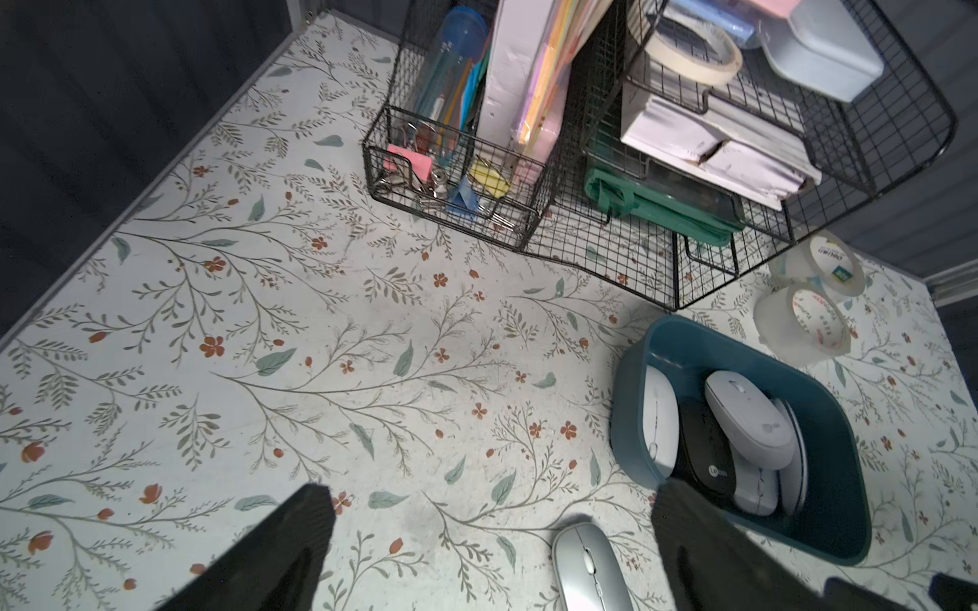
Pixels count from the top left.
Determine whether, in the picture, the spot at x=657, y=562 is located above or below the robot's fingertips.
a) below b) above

a)

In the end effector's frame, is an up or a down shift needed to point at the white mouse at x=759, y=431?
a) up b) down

b)

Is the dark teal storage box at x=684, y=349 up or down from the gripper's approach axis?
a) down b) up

a)

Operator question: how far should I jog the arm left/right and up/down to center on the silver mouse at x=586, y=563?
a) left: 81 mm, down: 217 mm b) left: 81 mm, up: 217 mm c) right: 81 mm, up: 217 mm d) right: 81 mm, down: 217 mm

d)

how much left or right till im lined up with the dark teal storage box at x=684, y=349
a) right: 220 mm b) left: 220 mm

a)

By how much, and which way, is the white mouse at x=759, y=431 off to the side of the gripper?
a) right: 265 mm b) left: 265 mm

a)

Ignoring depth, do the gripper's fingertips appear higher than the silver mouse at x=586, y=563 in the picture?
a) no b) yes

b)

